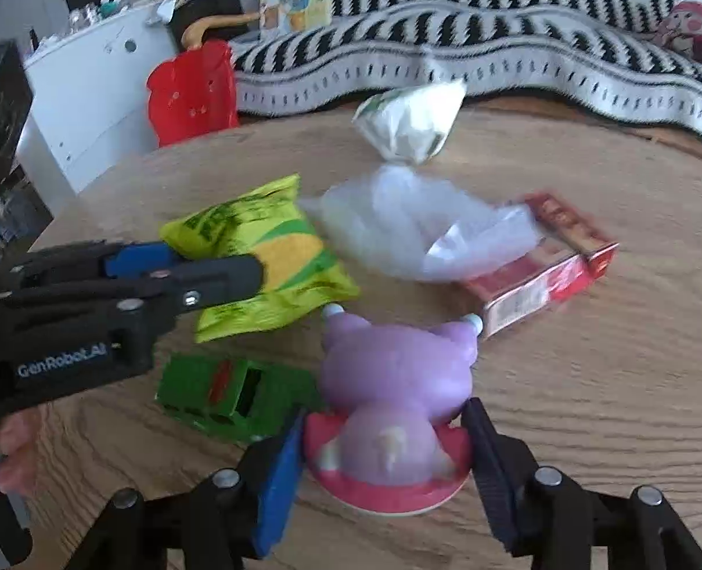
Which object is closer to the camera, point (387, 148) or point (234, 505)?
point (234, 505)

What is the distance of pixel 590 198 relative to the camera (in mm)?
202

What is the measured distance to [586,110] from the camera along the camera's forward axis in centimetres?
60.2

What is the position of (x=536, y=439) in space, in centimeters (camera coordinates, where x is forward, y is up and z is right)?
(11.6, -5.9, 7.2)

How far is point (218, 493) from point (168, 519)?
1.5 cm

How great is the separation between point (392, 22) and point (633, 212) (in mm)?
824

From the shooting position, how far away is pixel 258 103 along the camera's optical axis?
2.865 ft

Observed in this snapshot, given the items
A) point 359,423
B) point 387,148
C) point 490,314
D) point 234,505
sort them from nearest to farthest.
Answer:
point 234,505
point 359,423
point 490,314
point 387,148

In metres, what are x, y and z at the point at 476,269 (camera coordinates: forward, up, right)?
(0.130, 0.006, 0.047)

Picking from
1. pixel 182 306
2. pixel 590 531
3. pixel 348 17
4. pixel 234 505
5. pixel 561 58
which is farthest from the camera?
pixel 348 17

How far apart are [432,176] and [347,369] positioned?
0.18 metres

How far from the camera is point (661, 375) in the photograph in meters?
0.11

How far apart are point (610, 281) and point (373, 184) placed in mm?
141

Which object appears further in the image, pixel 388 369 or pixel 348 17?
pixel 348 17

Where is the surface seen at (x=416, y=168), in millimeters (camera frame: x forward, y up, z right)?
(256, 88, 47)

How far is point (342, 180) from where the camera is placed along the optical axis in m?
0.27

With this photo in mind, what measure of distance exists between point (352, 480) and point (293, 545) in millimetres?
58

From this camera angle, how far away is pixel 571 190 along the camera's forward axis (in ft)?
0.69

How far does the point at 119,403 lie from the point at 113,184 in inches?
16.38

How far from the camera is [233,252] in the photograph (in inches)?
5.62

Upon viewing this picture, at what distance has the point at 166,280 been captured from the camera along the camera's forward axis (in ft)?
0.35

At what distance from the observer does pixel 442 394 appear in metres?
0.10

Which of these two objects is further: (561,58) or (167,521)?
(561,58)
